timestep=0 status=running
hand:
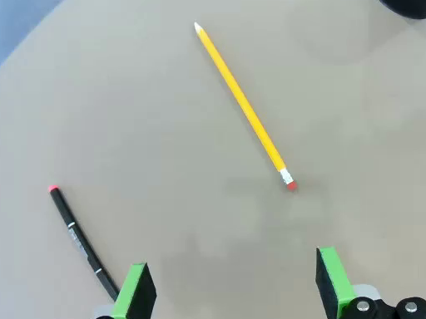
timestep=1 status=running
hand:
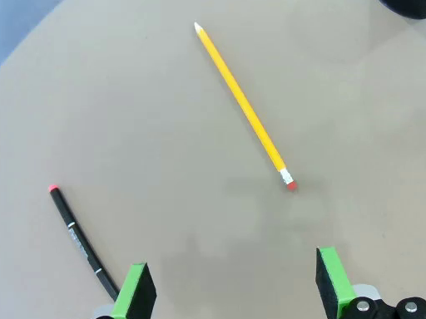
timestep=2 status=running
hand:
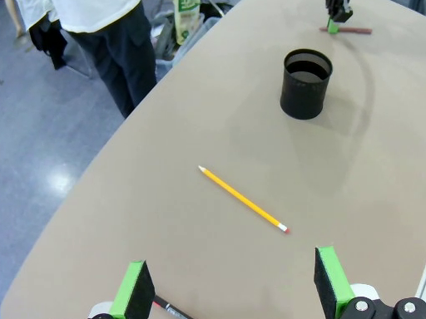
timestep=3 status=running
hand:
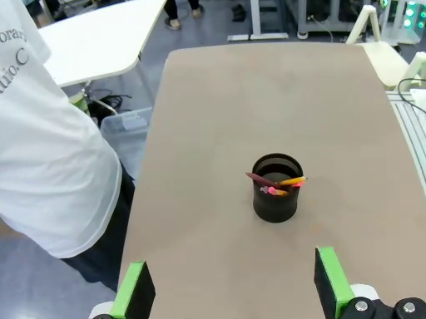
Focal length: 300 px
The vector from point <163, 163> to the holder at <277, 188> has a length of 29.0 centimetres.
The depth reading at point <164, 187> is 60.9 centimetres.
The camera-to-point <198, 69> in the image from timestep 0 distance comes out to 27.6 centimetres.
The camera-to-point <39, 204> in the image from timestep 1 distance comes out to 29.4 centimetres.
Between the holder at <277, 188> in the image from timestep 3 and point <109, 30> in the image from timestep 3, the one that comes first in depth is the holder at <277, 188> in the image from timestep 3.
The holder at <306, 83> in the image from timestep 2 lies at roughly 45.3 centimetres from the camera.
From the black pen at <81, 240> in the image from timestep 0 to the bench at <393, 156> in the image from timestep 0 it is 29.6 centimetres.
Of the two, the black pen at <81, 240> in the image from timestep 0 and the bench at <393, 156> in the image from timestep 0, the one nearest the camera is the bench.
